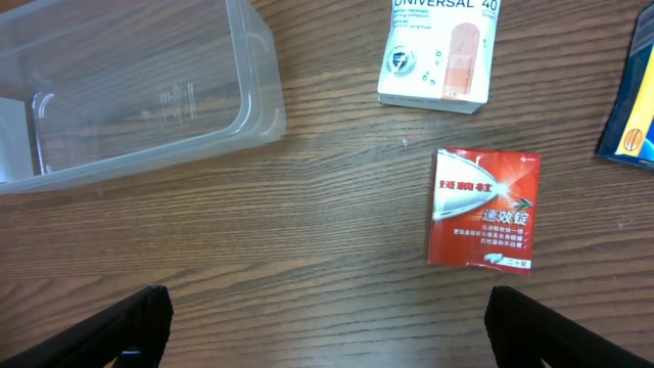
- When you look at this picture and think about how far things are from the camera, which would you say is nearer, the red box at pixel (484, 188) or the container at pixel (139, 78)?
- the red box
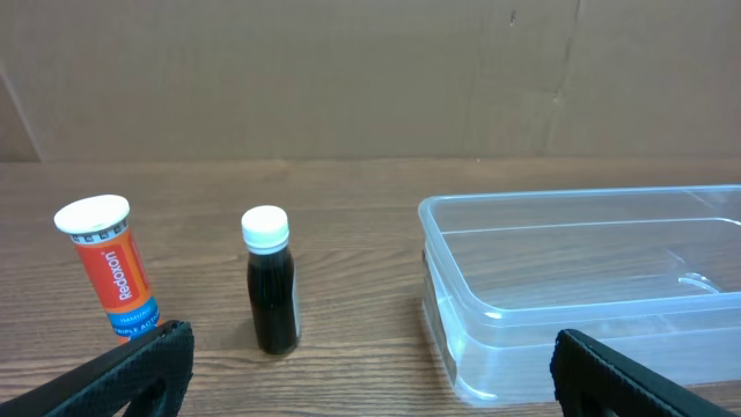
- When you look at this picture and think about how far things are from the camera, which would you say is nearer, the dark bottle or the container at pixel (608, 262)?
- the dark bottle
